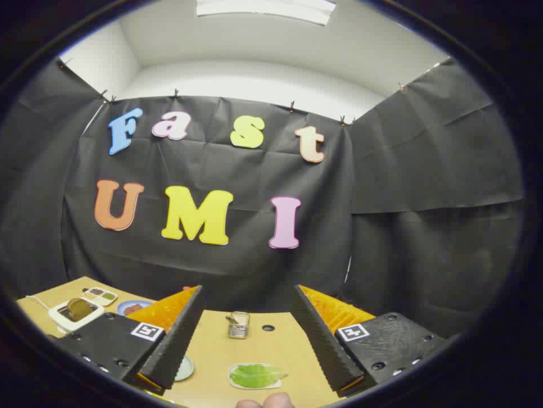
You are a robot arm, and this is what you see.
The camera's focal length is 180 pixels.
more distant of the small metal rack located at (238, 324) / the point at (205, 144): The point at (205, 144)
more distant of the point at (212, 331) / the point at (196, 122): The point at (196, 122)
more distant of the point at (228, 79) / the blue plate located at (132, 307): The point at (228, 79)
